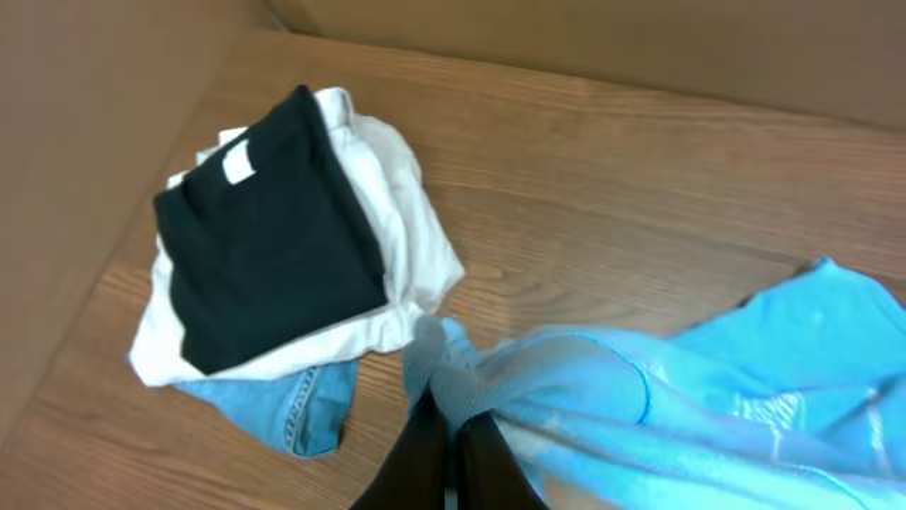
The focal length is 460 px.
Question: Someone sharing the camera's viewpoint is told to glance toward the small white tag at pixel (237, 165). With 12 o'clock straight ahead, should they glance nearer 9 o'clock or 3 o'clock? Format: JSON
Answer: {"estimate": "9 o'clock"}

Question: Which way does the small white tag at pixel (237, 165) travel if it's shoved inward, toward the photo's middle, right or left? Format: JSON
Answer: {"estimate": "right"}

